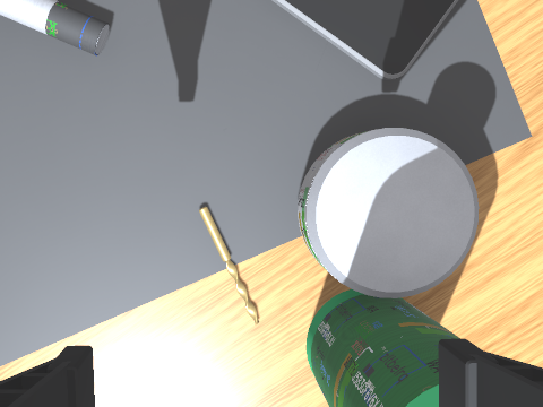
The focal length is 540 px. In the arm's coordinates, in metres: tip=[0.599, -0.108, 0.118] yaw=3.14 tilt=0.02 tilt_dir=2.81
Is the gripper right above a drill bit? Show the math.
Drill bit: at (226, 258)
Where the gripper would land: (236, 266)
Offset right in the picture: about -0.005 m
Offset up in the picture: about 0.006 m
Picture right, in the arm's axes = (cos(yaw), sin(yaw)) = (cos(3.14), sin(3.14)) = (-1.000, 0.002)
Picture up, in the arm's axes = (-sin(yaw), cos(yaw)) = (-0.002, -1.000)
Move = offset right * picture right + offset up * picture up = -0.005 * (-1.000, 0.002) + 0.006 * (-0.002, -1.000) = (0.005, -0.006) m
Target = tip + move = (0.599, -0.108) + (0.005, -0.006) = (0.604, -0.114) m
Length of the move = sqrt(0.005^2 + (-0.006)^2) = 0.008 m
Lined up (within 0.02 m)? 0.008 < 0.02, so yes
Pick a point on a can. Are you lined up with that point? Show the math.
Can: at (388, 211)
Where the gripper would land: (236, 266)
Offset right in the picture: about 0.074 m
Offset up in the picture: about 0.031 m
Picture right, in the arm's axes = (cos(yaw), sin(yaw)) = (cos(3.14), sin(3.14)) = (-1.000, 0.002)
Picture up, in the arm's axes = (-sin(yaw), cos(yaw)) = (-0.002, -1.000)
Move = offset right * picture right + offset up * picture up = 0.074 * (-1.000, 0.002) + 0.031 * (-0.002, -1.000) = (-0.074, -0.031) m
Target = tip + move = (0.599, -0.108) + (-0.074, -0.031) = (0.525, -0.139) m
Length of the move = sqrt((-0.074)^2 + (-0.031)^2) = 0.080 m
Lined up (within 0.02 m)? 0.080 >= 0.02, so no
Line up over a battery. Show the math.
Battery: at (55, 22)
Where the gripper would land: (236, 266)
Offset right in the picture: about -0.088 m
Offset up in the picture: about 0.133 m
Picture right, in the arm's axes = (cos(yaw), sin(yaw)) = (cos(3.14), sin(3.14)) = (-1.000, 0.002)
Picture up, in the arm's axes = (-sin(yaw), cos(yaw)) = (-0.002, -1.000)
Move = offset right * picture right + offset up * picture up = -0.088 * (-1.000, 0.002) + 0.133 * (-0.002, -1.000) = (0.088, -0.133) m
Target = tip + move = (0.599, -0.108) + (0.088, -0.133) = (0.687, -0.241) m
Length of the move = sqrt(0.088^2 + (-0.133)^2) = 0.159 m
Lined up already (within 0.02 m)? 0.159 >= 0.02, so no
